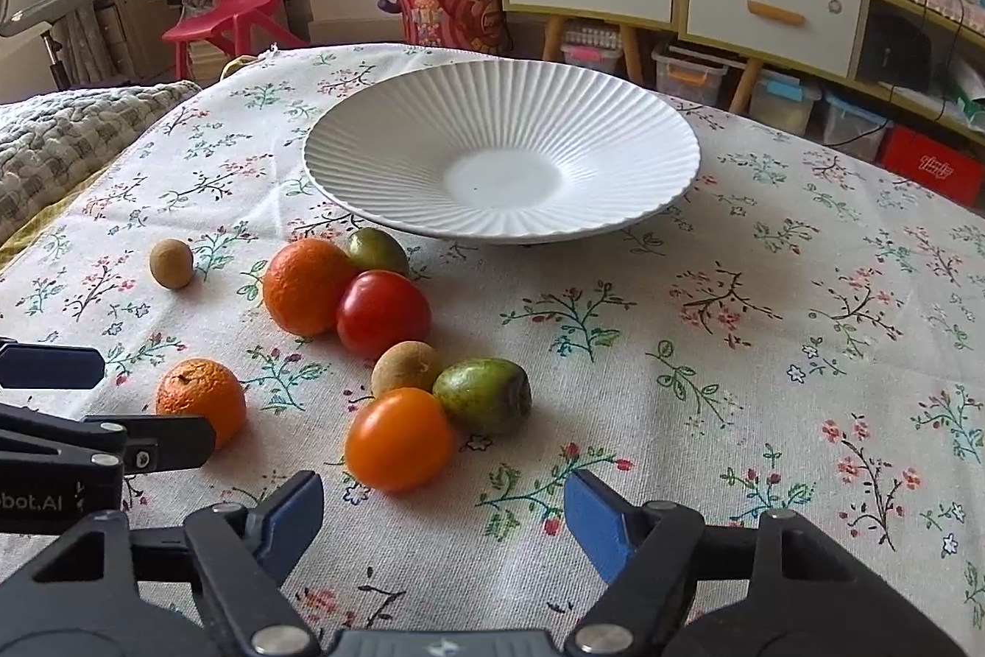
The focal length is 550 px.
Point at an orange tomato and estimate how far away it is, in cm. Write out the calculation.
Location: (402, 439)
Edge pixels: (346, 468), (446, 417)
Apparent size = √((446 − 346)² + (468 − 417)²) = 112 px
Actual size ≈ 3.8 cm
Distance from the camera = focal length × actual size ÷ apparent size = 550 × 3.8 ÷ 112 = 18.7 cm
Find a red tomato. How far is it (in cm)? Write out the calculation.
Location: (381, 313)
Edge pixels: (337, 329), (422, 295)
Apparent size = √((422 − 337)² + (329 − 295)²) = 92 px
Actual size ≈ 3.6 cm
Distance from the camera = focal length × actual size ÷ apparent size = 550 × 3.6 ÷ 92 = 21.5 cm
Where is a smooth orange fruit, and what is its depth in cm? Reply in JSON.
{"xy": [197, 386], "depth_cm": 18.7}
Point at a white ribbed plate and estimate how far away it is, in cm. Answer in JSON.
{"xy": [484, 149], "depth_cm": 32.2}
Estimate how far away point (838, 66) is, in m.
0.777
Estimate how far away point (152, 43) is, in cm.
162.3
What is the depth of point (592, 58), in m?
1.089
